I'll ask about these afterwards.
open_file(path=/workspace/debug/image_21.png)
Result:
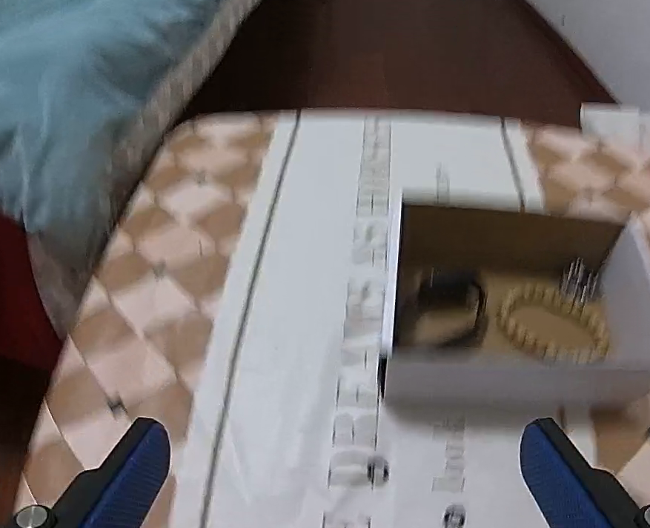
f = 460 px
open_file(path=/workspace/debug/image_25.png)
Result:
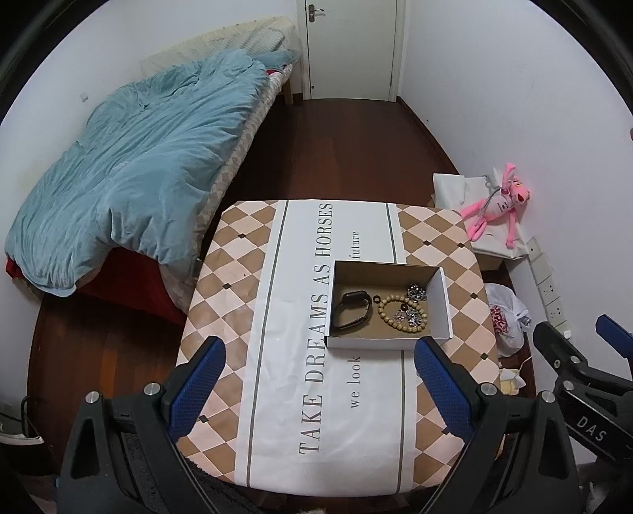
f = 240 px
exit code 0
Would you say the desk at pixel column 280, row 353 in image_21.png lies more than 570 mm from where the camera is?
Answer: Nope.
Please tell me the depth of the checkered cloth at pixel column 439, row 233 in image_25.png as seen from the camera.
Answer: Estimated at 480 mm.
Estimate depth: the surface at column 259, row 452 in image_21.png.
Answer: Somewhere near 266 mm.
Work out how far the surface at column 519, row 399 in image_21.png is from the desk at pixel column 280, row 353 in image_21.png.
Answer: My estimate is 164 mm.
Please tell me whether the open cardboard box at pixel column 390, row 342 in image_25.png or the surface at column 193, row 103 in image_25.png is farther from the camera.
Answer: It would be the surface at column 193, row 103 in image_25.png.
